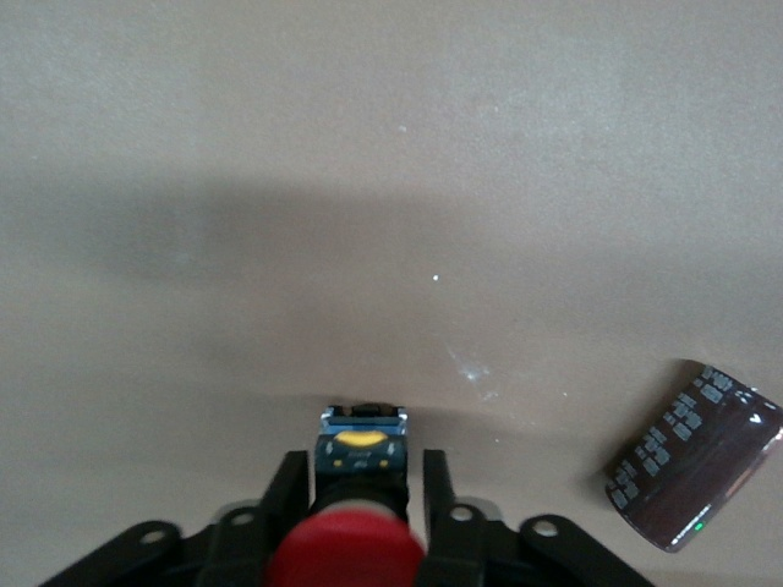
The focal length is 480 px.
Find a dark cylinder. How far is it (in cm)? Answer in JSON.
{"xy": [696, 456], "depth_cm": 15.7}
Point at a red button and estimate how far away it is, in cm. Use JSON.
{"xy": [345, 554], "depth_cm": 11.1}
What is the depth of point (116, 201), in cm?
16.1
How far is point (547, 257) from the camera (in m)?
0.16
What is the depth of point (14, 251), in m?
0.17
